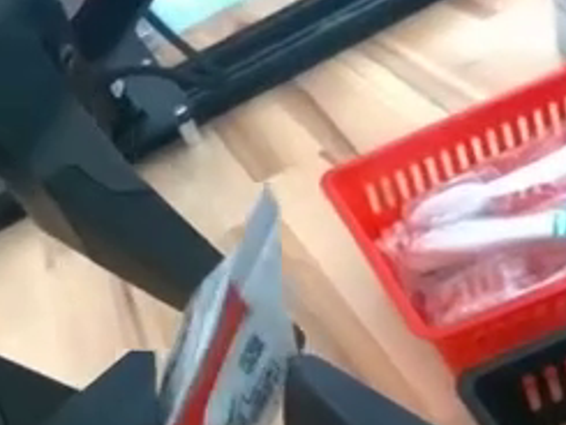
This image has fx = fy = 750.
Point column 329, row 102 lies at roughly 50.0 cm from the camera.
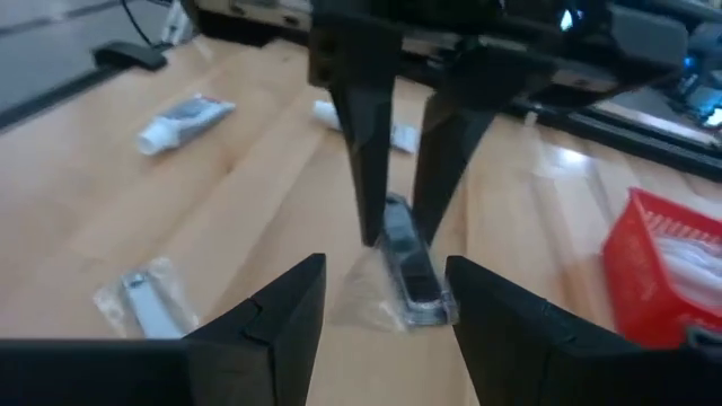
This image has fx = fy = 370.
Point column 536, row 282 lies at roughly 26.1 cm from the camera.
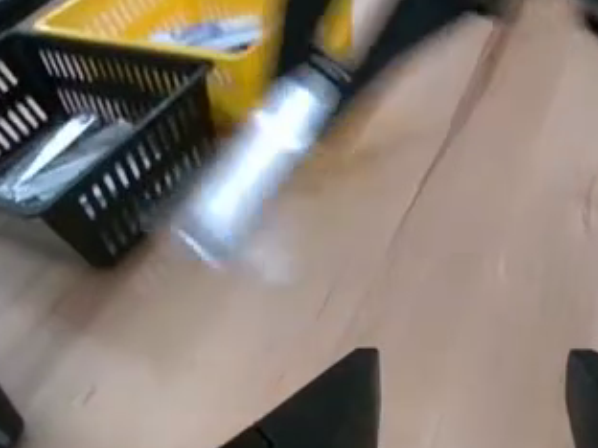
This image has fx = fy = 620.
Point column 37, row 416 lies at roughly 25.8 cm from the camera.
